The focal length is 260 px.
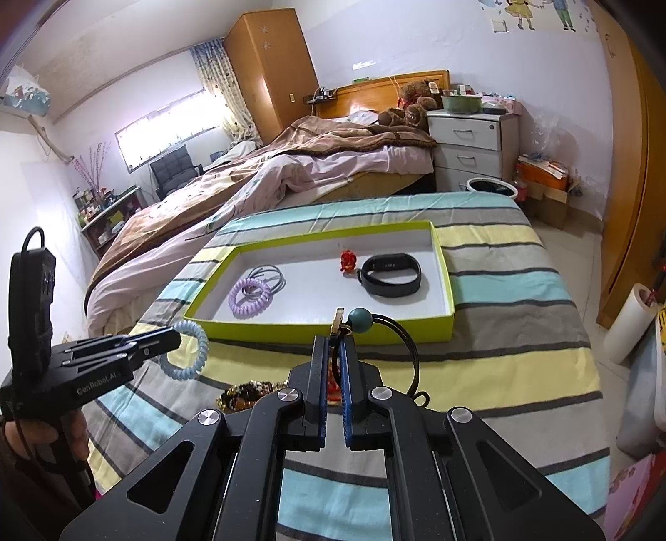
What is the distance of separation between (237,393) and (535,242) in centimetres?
37.5

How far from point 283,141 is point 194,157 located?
117.3 cm

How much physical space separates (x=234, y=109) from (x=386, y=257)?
299.5 centimetres

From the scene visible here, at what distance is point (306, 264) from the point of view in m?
0.335

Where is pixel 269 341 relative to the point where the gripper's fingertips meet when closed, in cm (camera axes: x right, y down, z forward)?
(-6.1, 2.5, 11.3)

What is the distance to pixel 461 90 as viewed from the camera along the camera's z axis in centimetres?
109.9

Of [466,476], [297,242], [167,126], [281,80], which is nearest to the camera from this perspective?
[466,476]

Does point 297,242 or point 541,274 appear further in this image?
point 297,242

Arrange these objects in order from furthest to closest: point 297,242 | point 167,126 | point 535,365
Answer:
point 167,126 > point 297,242 > point 535,365

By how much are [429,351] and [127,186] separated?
3121mm

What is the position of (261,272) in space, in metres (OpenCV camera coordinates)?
(-0.097, -0.010, 0.348)

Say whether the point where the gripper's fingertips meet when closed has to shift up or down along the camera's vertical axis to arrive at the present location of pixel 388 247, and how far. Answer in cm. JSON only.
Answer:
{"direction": "up", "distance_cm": 7.6}

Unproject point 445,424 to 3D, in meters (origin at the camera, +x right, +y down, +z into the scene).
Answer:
(0.034, 0.043, 0.061)

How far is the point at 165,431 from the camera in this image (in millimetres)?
180

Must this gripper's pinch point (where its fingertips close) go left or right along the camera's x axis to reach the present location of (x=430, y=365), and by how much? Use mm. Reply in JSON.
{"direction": "right", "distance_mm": 78}

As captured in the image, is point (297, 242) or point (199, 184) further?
point (199, 184)

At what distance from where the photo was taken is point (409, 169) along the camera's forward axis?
1.110 m

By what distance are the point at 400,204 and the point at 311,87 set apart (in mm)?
2460

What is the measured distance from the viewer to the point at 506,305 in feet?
0.657

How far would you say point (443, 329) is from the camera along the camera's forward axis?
18.7cm

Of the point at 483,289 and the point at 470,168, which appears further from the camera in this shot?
the point at 470,168

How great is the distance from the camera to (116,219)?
6.203 ft

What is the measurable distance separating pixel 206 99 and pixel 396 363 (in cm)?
326.1

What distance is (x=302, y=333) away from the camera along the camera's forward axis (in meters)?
0.218

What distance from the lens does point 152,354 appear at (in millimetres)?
163

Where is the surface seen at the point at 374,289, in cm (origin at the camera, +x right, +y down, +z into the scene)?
(4.3, 1.0, 25.2)

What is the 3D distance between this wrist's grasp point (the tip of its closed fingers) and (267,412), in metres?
0.068
